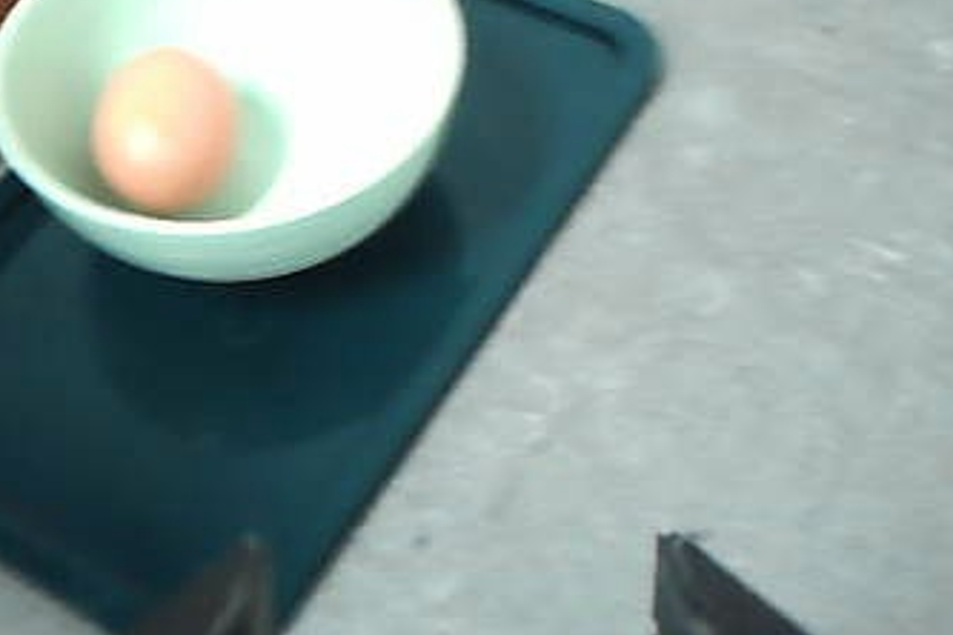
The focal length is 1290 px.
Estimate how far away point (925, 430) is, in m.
0.36
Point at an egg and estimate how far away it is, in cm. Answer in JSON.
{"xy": [161, 133], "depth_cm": 37.7}
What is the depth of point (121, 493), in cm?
35.0
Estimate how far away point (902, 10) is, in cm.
46.1
